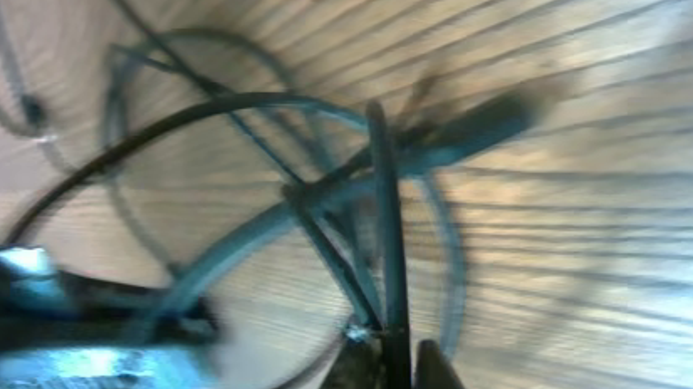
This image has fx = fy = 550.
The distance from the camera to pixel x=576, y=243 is 5.8in.
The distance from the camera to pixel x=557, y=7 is 4.8in.
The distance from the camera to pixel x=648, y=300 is 5.4in.
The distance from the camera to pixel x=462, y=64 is 5.8in.
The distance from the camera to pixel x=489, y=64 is 5.6in.
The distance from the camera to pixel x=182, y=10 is 9.1in.
